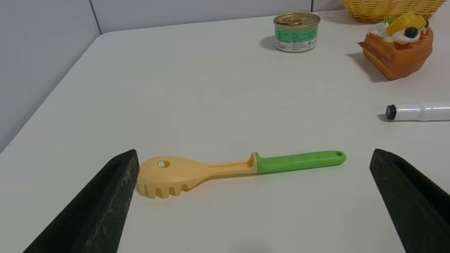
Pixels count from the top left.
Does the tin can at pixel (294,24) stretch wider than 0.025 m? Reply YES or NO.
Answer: YES
